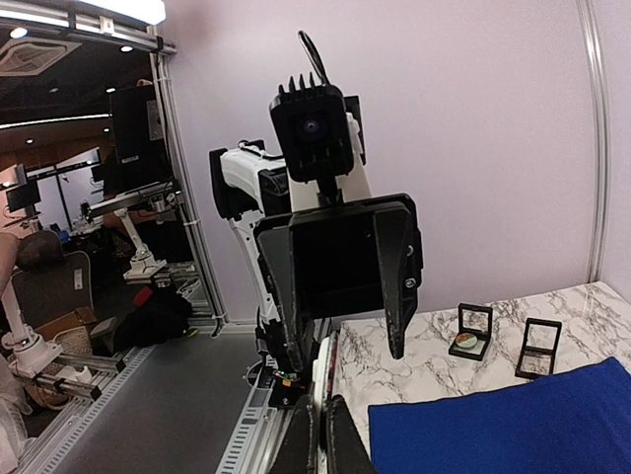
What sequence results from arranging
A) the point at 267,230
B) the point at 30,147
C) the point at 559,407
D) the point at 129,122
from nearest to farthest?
the point at 267,230 → the point at 559,407 → the point at 129,122 → the point at 30,147

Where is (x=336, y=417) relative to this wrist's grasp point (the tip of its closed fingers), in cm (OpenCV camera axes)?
(0.4, -0.7, -1.6)

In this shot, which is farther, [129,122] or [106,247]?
[106,247]

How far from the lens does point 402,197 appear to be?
0.20 metres

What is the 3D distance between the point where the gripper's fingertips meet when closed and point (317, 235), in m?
0.11

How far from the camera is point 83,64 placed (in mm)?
3014

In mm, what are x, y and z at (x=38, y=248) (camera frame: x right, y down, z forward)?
(-1305, 60, 1207)

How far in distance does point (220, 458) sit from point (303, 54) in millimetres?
779

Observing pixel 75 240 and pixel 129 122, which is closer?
pixel 129 122

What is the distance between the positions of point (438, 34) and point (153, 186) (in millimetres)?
859

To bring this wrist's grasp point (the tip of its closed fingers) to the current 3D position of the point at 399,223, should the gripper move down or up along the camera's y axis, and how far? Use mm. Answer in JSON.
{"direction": "up", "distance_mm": 59}

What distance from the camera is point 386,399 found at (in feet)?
1.68

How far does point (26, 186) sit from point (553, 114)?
12.991 ft

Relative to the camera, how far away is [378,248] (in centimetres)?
16.5

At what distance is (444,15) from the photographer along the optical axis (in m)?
0.57

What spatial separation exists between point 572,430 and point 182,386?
2.393 feet

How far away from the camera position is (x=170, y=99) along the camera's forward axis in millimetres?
705

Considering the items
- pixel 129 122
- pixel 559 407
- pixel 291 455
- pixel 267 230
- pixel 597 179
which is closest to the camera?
pixel 291 455

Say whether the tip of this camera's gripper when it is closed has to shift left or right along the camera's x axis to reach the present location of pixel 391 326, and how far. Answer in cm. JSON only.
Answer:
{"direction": "right", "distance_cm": 3.1}

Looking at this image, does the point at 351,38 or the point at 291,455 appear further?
the point at 351,38

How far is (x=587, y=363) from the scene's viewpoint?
0.44m

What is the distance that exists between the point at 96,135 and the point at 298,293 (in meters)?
4.82

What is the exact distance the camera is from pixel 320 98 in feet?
0.48

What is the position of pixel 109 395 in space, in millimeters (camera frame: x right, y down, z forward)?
(-475, 367, 612)

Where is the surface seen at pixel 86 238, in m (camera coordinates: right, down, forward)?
(-2.579, 0.033, 3.162)

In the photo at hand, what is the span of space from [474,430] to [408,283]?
1.248ft

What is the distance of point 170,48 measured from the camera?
644 millimetres
